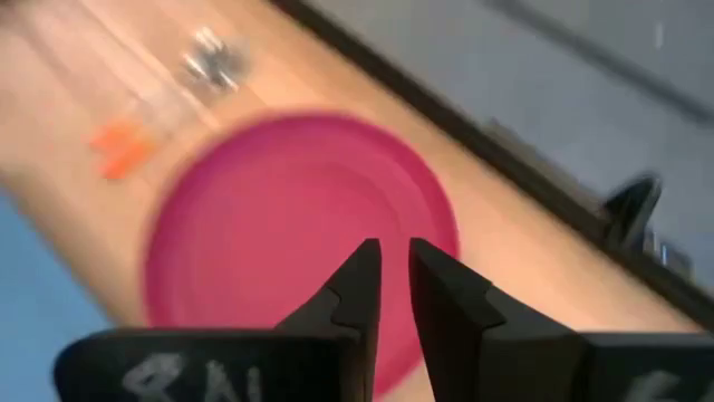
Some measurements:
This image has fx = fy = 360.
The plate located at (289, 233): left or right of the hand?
left
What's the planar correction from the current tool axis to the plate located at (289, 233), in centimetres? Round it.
left by 7 cm and down by 8 cm
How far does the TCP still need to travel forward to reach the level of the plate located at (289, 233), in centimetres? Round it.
19 cm
